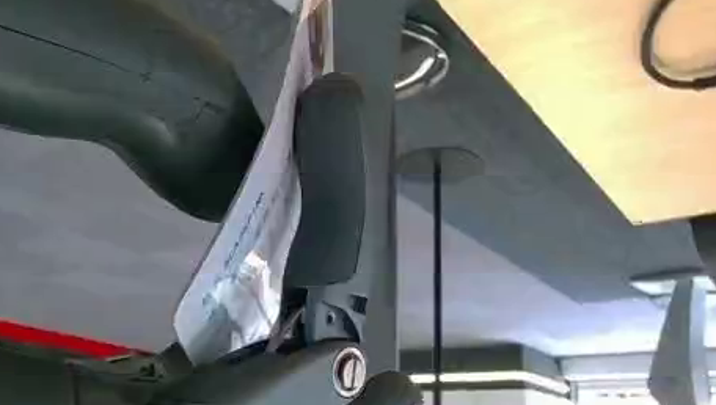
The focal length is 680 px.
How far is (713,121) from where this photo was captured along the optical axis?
16.56 inches

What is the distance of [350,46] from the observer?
1.22 metres

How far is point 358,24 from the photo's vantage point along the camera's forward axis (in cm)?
124.2

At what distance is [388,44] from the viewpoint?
52.02 inches

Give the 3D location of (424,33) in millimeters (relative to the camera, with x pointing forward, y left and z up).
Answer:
(1619, -149, 391)

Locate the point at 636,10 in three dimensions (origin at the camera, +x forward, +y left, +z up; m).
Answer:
(0.325, -0.124, 0.087)

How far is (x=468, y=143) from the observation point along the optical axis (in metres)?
2.22

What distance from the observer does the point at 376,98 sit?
50.86 inches

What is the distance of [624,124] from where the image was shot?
1.385 feet

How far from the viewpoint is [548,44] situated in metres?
0.35

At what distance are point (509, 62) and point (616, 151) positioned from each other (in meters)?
0.14

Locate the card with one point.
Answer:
[259, 215]
